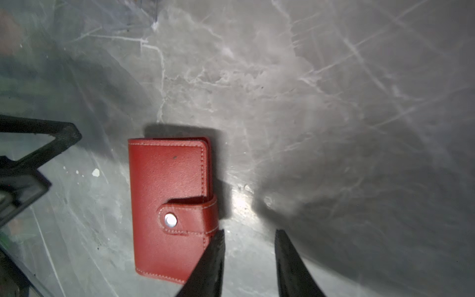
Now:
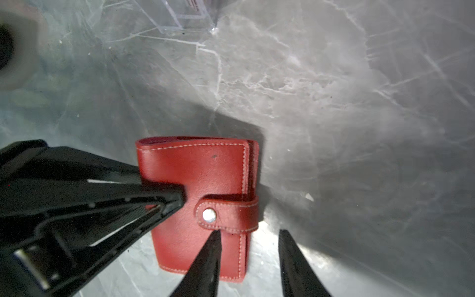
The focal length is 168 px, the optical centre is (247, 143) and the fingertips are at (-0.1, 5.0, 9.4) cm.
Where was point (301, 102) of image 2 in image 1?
[236, 95]
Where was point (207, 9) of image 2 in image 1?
[138, 5]
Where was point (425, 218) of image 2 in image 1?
[349, 204]
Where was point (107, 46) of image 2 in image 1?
[62, 48]
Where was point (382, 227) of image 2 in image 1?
[312, 215]
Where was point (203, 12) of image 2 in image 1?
[135, 7]
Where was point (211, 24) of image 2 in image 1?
[151, 19]
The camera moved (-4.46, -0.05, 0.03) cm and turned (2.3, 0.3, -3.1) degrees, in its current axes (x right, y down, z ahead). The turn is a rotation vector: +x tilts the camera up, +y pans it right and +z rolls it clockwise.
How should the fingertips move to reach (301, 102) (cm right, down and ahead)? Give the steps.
Match in image 1: (236, 95)
Lens distortion: small
With the camera's turn undone = (236, 95) rotated by (-2.3, -0.3, 3.1) degrees = (238, 102)
Parallax in x = 238 − 301 = -63 px
Pixels from centre = 238 − 247 = -9 px
Depth = (focal length × move right − pixels from centre × move ahead) ÷ parallax = (168 × (-4.46) − (-9) × 0.03) ÷ (-63) = (-749.28 − (-0.27)) ÷ (-63) = -749.01 ÷ (-63) = 11.9 cm
Right of the camera ≈ 3.8 cm
Down from the camera ≈ -2.7 cm
From the fingertips = (right, down, depth) − fingertips = (3.8, -2.7, 11.9) − (-0.1, 5.0, 9.4) = (3.9, -7.7, 2.5) cm
Would the fingertips close on that exact spot? no
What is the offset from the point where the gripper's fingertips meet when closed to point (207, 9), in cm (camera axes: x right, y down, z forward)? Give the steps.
Match in image 1: (138, 5)
Lens distortion: small
With the camera's turn undone = (138, 5) rotated by (-2.3, -0.3, 3.1) degrees = (147, 10)
Parallax in x = 147 − 207 = -60 px
Pixels from centre = 147 − 247 = -100 px
Depth = (focal length × move right − pixels from centre × move ahead) ÷ parallax = (168 × (-4.46) − (-100) × 0.03) ÷ (-60) = (-749.28 − (-3)) ÷ (-60) = -746.28 ÷ (-60) = 12.4 cm
Right of the camera ≈ -3.0 cm
Down from the camera ≈ -9.3 cm
From the fingertips = (right, down, depth) − fingertips = (-3.0, -9.3, 12.4) − (-0.1, 5.0, 9.4) = (-2.9, -14.3, 3.0) cm
Would the fingertips close on that exact spot? no
